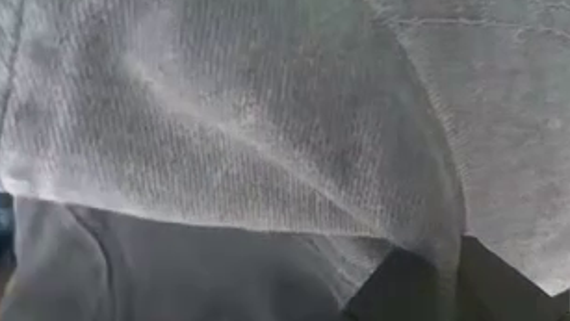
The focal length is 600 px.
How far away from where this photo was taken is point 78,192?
12.4cm

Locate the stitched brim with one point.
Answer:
(539, 82)

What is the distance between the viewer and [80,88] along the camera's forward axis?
0.377 feet

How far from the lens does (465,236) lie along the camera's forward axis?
0.100 m

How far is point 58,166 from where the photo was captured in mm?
123

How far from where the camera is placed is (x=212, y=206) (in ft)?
0.391

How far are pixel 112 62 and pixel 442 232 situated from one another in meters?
0.065

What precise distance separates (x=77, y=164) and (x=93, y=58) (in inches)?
0.85

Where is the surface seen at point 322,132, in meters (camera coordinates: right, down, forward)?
(0.007, -0.005, 0.105)

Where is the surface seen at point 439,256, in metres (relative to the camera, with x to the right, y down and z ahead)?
(0.026, 0.016, 0.099)

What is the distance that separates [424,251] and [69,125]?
69mm

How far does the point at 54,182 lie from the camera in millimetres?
125

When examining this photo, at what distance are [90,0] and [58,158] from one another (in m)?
0.031

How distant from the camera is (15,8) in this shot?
11.1 cm

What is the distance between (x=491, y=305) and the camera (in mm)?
75
